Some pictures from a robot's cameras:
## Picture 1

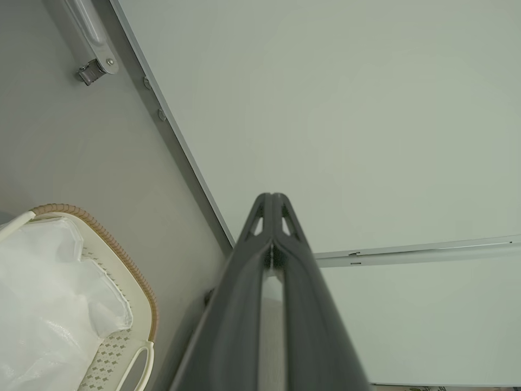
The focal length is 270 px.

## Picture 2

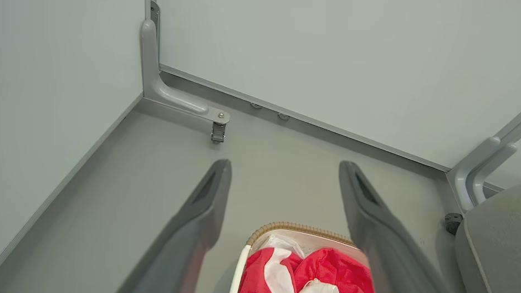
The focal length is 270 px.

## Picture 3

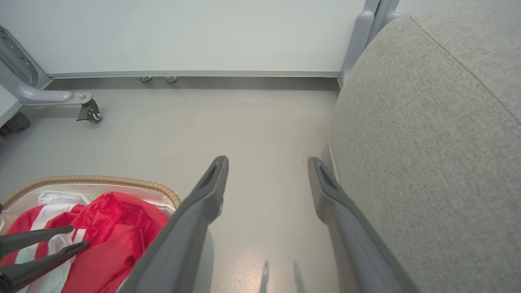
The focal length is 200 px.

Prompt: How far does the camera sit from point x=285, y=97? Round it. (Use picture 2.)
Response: Around 74 centimetres.

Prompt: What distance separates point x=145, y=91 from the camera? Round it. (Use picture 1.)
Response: The camera is 73 centimetres from point x=145, y=91.

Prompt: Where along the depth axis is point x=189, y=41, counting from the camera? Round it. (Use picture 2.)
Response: That's 68 centimetres.

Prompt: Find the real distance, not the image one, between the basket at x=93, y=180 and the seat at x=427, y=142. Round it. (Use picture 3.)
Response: Around 41 centimetres.

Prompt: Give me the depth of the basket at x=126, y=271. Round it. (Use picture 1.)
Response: Its depth is about 43 centimetres.

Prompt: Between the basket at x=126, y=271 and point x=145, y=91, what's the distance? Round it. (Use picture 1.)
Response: Around 52 centimetres.

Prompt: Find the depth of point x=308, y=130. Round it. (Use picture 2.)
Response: Approximately 86 centimetres.

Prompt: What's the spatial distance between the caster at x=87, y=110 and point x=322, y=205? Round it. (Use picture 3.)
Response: I get 69 centimetres.

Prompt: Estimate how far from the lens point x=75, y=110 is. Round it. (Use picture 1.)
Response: The depth is 53 centimetres.

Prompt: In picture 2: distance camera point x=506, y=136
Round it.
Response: That's 70 centimetres.

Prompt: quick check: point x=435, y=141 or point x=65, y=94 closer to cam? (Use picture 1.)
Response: I'd say point x=65, y=94.

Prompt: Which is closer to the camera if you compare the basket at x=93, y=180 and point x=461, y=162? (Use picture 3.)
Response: Point x=461, y=162 is in front.

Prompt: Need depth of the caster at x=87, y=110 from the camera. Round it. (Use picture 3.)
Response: Looks like 54 centimetres.

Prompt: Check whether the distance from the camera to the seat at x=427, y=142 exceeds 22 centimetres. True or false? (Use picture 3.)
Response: false

